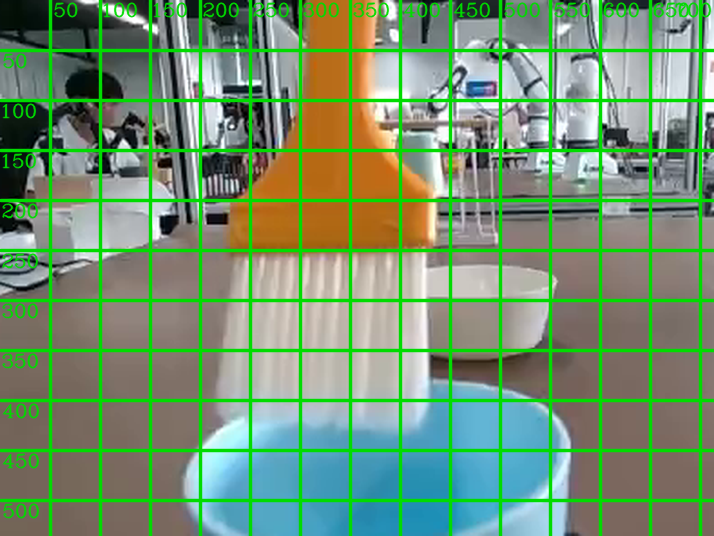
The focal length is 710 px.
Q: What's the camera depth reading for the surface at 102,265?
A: 38.4 inches
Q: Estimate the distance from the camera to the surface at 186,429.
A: 14.7 inches
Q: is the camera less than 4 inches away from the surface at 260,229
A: No
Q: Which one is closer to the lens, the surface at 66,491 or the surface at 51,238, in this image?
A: The surface at 66,491
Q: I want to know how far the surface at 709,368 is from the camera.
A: 16.2 inches
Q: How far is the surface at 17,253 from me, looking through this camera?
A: 44.9 inches
